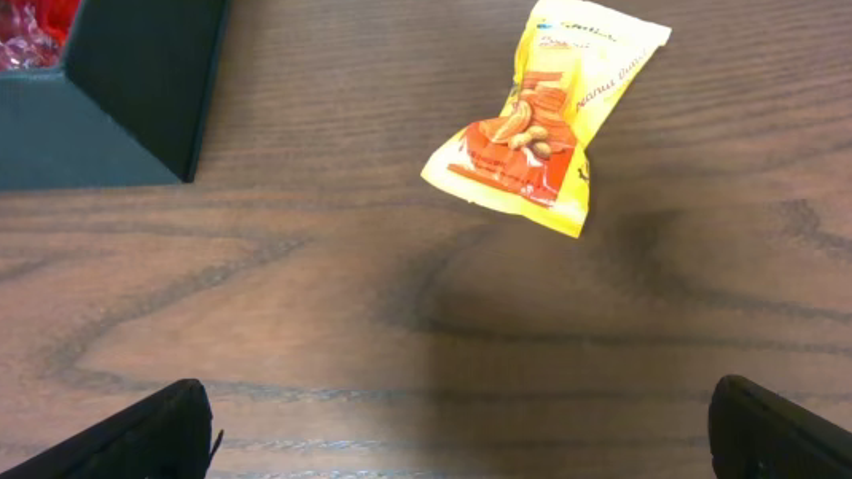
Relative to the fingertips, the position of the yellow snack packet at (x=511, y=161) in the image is higher.
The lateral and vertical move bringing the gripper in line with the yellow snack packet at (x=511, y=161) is 2.2 centimetres to the right and 1.3 centimetres up.
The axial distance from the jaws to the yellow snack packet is 11.8 centimetres.
